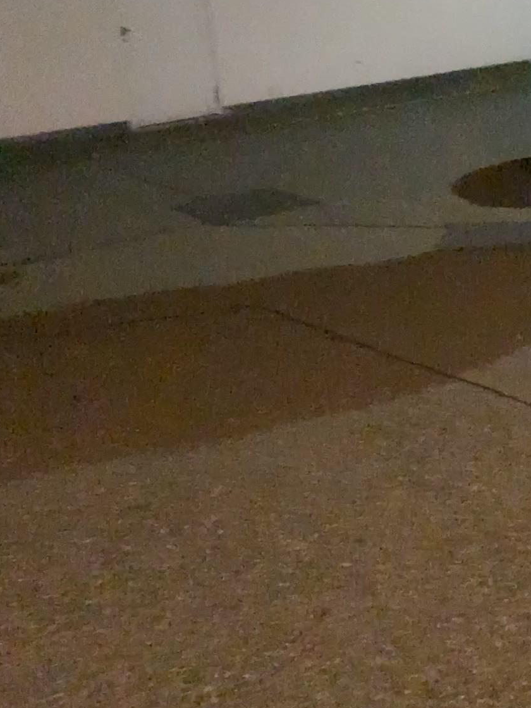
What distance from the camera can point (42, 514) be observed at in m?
3.22

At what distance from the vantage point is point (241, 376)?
4.07 m

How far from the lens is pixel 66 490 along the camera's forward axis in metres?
3.35

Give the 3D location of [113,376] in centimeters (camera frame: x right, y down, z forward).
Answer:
(-62, 9, 422)

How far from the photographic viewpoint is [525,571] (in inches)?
102

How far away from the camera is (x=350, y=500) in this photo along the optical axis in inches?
120

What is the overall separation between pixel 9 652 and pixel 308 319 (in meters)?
2.32

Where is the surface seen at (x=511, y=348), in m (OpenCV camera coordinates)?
(0.99, -0.02, 3.98)

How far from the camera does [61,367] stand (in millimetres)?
4374

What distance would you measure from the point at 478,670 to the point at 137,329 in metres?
2.80

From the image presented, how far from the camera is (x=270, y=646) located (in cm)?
247

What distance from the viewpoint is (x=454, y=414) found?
3.50 metres

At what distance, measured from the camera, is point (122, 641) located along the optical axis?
2.56 m

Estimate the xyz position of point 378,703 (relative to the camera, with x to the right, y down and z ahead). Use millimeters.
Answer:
(248, 756, 2234)
